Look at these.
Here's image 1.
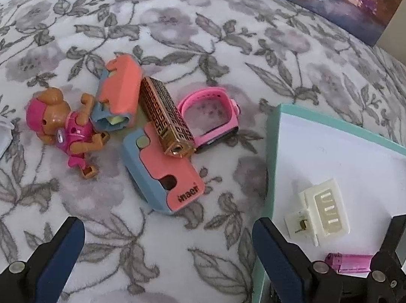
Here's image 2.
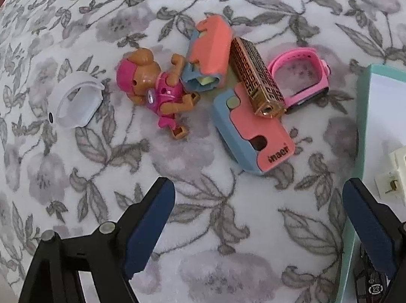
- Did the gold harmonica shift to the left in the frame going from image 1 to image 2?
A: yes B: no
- B: no
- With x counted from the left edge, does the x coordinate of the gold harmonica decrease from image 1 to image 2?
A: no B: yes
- A: no
